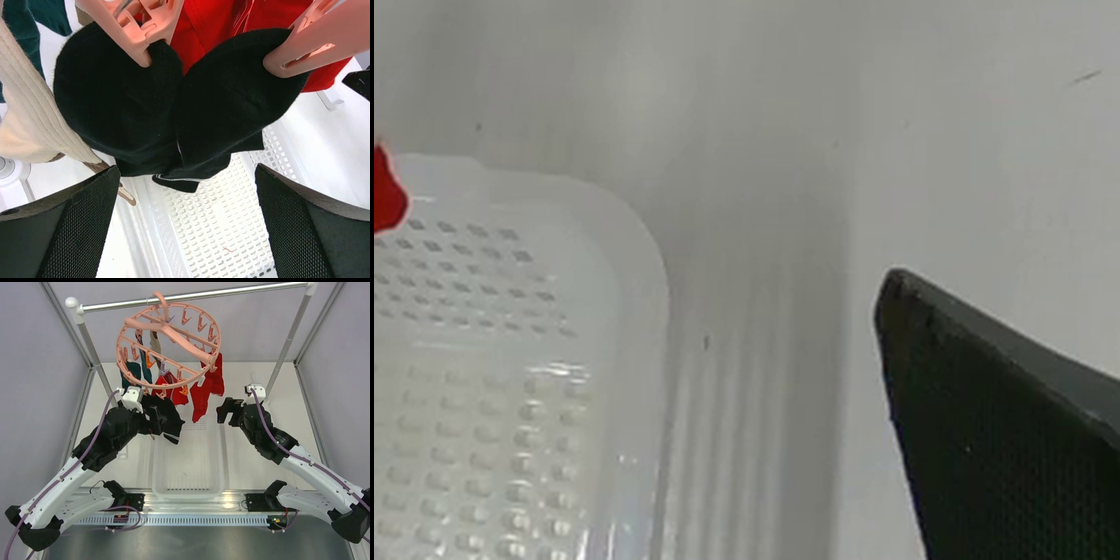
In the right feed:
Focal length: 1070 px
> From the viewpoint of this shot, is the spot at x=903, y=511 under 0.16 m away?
No.
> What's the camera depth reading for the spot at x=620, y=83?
Roughly 0.419 m.
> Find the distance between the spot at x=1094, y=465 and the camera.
Roughly 0.094 m.
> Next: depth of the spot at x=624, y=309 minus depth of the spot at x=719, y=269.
Roughly -0.106 m.
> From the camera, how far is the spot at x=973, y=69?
Roughly 0.398 m.
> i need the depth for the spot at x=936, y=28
Roughly 0.404 m.
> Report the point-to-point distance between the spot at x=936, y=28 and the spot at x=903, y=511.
Roughly 0.172 m.
